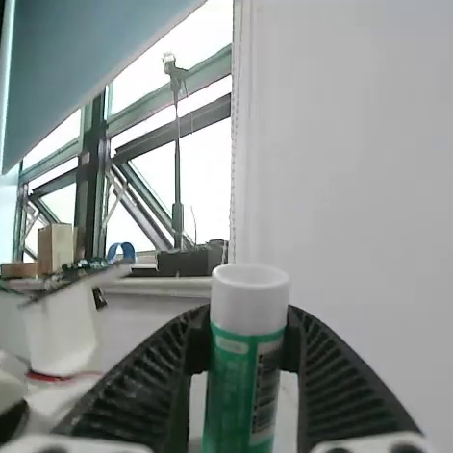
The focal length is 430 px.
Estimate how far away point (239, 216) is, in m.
0.732
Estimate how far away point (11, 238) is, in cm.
215.6
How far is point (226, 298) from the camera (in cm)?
11.3
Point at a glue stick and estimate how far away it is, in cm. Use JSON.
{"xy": [244, 382], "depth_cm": 11.4}
